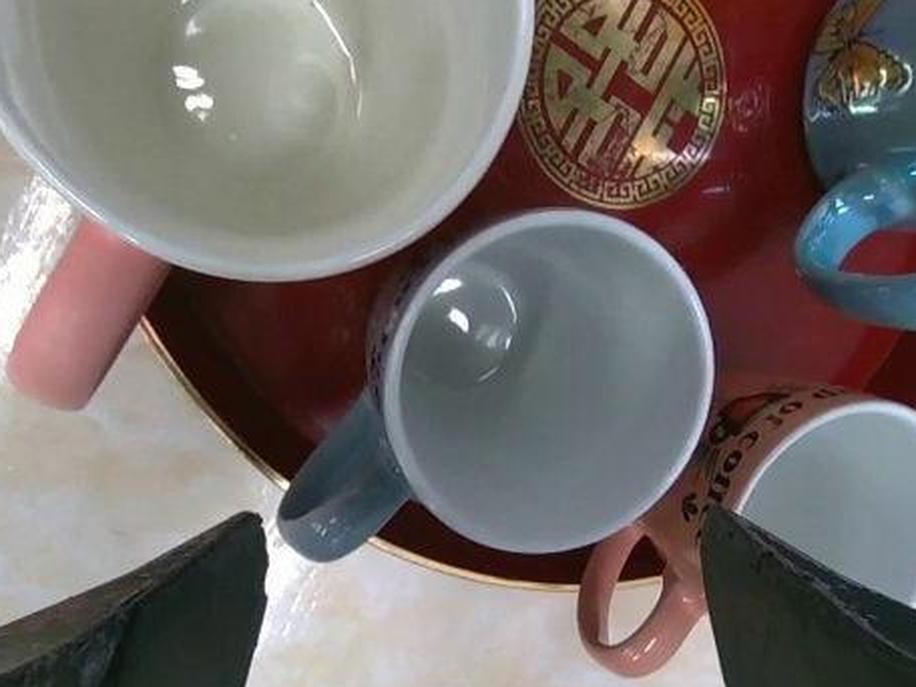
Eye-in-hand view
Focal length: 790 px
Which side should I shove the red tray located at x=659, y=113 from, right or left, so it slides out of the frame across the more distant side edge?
right
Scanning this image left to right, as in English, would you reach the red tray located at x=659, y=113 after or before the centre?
after
